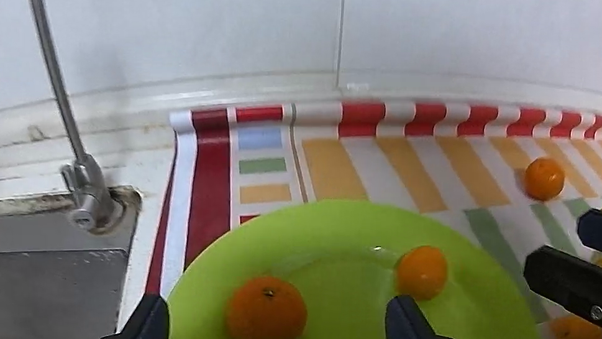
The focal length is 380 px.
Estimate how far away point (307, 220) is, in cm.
25.9
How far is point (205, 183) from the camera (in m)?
0.317
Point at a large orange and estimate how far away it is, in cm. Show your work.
Location: (266, 310)
Opposite edges: (226, 313), (306, 313)
Span in the image = 306 − 226 = 80 px
Actual span ≈ 4.1 cm
Depth = focal length × actual span / span in the image = 380 × 4.1 / 80 = 19.5 cm
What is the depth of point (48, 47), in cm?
20.1
